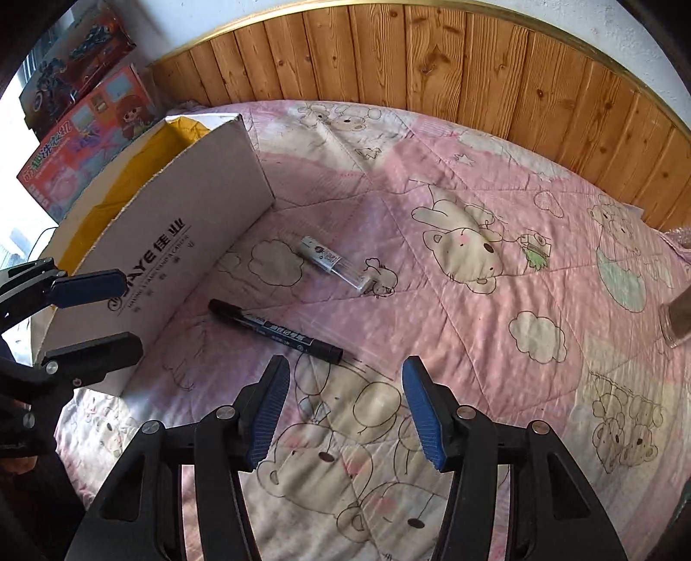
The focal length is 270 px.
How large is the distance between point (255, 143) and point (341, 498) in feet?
1.595

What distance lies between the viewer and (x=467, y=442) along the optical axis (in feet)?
0.198

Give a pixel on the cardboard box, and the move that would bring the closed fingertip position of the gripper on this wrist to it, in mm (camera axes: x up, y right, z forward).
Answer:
[203, 242], offset (86, -140, 104)

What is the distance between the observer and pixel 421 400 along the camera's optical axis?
8.7 centimetres

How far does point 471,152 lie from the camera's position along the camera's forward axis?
31.0 centimetres

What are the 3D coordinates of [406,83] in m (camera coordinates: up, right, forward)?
(0.349, 0.102, 0.332)

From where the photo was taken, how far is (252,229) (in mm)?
281

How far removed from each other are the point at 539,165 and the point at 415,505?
45.1 cm

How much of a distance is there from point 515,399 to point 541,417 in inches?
1.27

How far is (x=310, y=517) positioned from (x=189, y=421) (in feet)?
0.432

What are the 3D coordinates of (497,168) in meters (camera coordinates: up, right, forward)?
(0.168, 0.207, 0.291)

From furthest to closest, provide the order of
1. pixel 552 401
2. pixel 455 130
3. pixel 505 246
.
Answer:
pixel 455 130, pixel 505 246, pixel 552 401

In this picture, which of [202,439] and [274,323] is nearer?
[202,439]

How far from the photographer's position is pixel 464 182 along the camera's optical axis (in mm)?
280

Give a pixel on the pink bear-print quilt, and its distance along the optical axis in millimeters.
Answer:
[497,337], 194 millimeters

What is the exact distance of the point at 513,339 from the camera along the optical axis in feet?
0.627

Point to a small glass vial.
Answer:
(331, 261)

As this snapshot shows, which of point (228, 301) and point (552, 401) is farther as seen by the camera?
point (228, 301)

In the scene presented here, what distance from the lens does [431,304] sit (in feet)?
0.708

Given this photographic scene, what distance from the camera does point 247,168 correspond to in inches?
9.15
